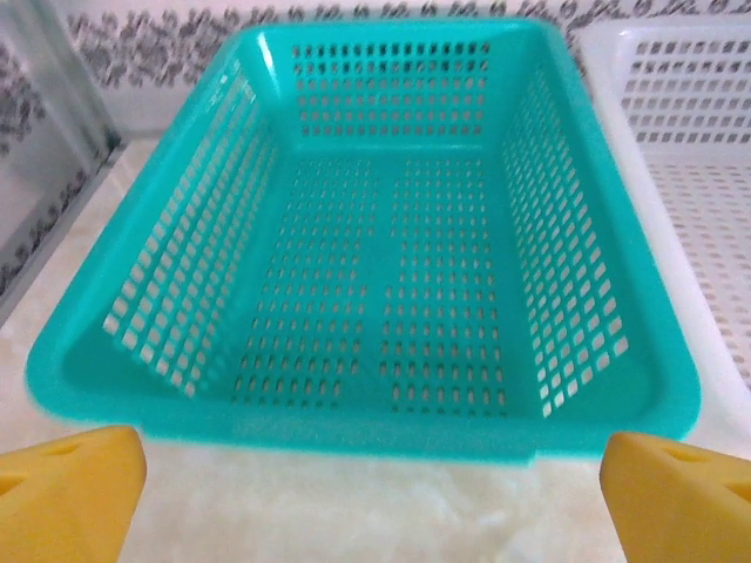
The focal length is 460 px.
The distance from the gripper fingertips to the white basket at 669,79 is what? I'd put it at 41.5cm.
